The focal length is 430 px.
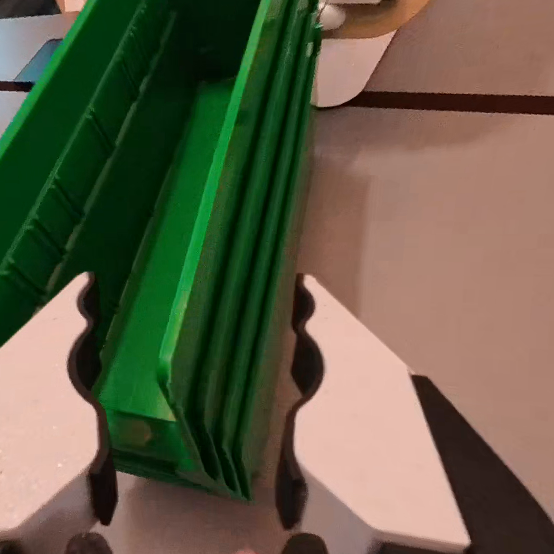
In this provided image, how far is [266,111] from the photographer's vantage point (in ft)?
0.616

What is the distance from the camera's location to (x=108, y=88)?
0.222 metres

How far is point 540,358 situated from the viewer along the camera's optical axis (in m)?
0.270

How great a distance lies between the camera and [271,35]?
18.8 cm

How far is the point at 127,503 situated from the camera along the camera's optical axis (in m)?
0.246

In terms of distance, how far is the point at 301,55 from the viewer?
240mm

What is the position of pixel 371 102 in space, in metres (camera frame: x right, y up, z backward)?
(0.074, 0.151, -0.413)

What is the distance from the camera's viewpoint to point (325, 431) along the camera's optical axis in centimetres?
7.8

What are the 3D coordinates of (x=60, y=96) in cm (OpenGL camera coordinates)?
(-10.2, 8.3, -18.9)

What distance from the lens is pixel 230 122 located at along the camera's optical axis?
143 mm

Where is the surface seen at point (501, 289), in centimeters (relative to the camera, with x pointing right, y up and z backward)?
(13.3, -1.1, -29.7)

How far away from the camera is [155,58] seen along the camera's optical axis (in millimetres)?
271
